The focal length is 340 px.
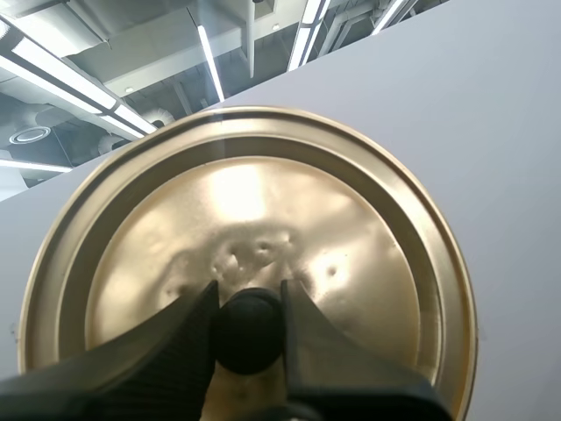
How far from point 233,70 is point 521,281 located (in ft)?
8.614

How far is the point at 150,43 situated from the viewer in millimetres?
2040

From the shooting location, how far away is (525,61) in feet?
1.396

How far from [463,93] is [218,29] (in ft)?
7.026

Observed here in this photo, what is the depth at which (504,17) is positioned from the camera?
0.427 meters

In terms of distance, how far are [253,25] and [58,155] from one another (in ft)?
5.156

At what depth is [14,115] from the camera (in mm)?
1825

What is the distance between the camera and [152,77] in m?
2.378

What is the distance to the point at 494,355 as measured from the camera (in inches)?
16.46

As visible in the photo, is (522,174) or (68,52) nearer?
(522,174)

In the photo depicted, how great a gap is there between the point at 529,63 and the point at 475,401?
42.9cm

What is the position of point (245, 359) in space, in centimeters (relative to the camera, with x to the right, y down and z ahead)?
(-1.4, 5.1, 11.5)

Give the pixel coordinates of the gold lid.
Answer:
[262,210]

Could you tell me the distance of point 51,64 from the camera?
1.143m

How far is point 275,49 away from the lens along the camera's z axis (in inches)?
105.38

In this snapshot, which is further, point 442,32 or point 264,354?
point 442,32

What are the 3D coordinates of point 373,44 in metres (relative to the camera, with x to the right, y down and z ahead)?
(0.104, -0.198, 0.406)

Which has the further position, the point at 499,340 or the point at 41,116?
the point at 41,116
